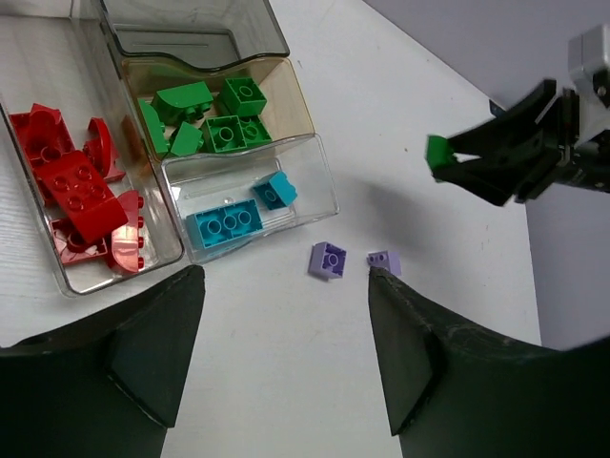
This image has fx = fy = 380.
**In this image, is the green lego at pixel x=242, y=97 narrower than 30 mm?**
no

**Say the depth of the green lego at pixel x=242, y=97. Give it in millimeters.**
354 mm

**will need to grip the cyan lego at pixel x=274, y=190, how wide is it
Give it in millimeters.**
34 mm

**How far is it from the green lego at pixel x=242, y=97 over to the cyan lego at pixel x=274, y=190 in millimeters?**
92 mm

